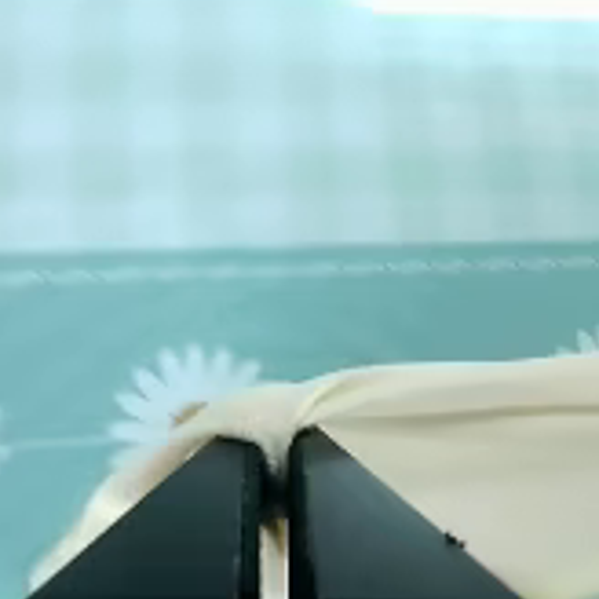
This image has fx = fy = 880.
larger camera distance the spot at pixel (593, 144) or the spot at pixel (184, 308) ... The spot at pixel (593, 144).
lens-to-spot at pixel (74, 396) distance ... 557 millimeters.
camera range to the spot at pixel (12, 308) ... 564 millimeters.
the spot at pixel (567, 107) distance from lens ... 704 millimeters.
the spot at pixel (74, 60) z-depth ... 623 millimeters.
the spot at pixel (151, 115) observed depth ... 624 millimeters.
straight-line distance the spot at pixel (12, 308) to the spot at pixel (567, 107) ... 451 millimeters.
